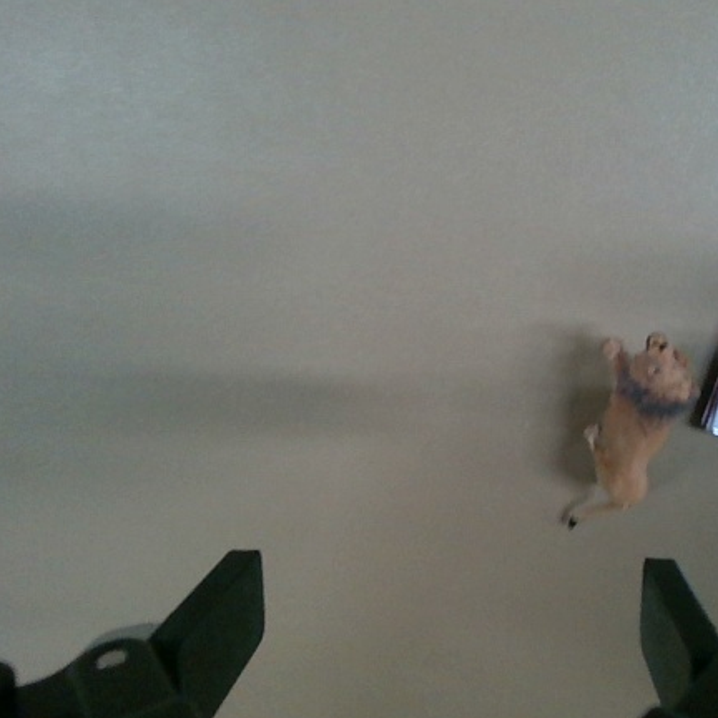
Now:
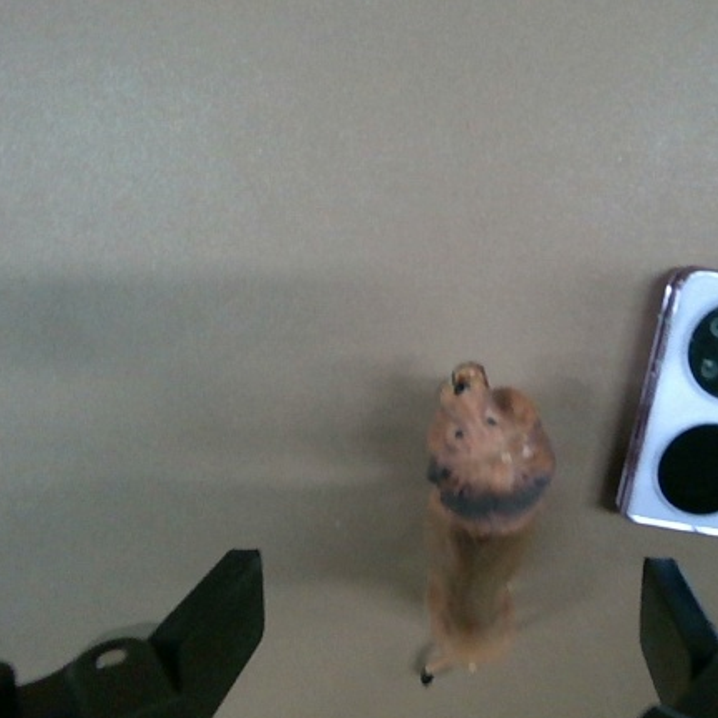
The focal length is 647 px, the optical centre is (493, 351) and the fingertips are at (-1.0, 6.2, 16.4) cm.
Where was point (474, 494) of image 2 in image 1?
[666, 403]
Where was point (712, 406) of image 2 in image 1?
out of view
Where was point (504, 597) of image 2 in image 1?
[643, 470]
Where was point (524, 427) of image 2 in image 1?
[685, 370]
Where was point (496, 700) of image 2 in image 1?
[610, 542]
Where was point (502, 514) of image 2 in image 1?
[669, 416]
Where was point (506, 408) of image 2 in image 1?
[677, 358]
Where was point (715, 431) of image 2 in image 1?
out of view
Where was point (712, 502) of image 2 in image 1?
out of view
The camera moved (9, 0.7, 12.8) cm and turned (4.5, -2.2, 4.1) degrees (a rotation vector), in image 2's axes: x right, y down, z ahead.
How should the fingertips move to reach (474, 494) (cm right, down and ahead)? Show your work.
In image 1: (666, 403)
Lens distortion: small
Corrected for the turn = (666, 403) rotated by (-4.5, 2.2, -4.1) degrees = (700, 442)
Disparity in x = 700 - 474 = 226 px
Pixels from centre = 700 - 493 = 207 px
Depth = (focal length * move right - pixels from centre * move ahead) / disparity = (647 * 9 - 207 * 12.8) / 226 = (5823 - 2649.6) / 226 = 3173.4 / 226 = 14.0 cm
Right of the camera = (x - centre x) * depth / focal length = (474 - 493) * 14.0 / 647 = -0.4 cm
Down from the camera = (y - centre y) * depth / focal length = (494 - 351) * 14.0 / 647 = 3.1 cm
From the fingertips = (right, down, depth) - fingertips = (-0.4, 3.1, 14.0) - (-1.0, 6.2, 16.4) = (0.6, -3.1, -2.4) cm
Would the fingertips close on that exact spot? no
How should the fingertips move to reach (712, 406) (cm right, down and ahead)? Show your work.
In image 1: out of view, so can't triangulate
Depth by eye ~ 19.9 cm
Right of the camera = (x - centre x) * depth / focal length = (712 - 493) * 19.9 / 647 = 6.7 cm
Down from the camera = (y - centre y) * depth / focal length = (406 - 351) * 19.9 / 647 = 1.7 cm
From the fingertips = (right, down, depth) - fingertips = (6.7, 1.7, 19.9) - (-1.0, 6.2, 16.4) = (7.7, -4.5, 3.5) cm
Would the fingertips close on that exact spot? no
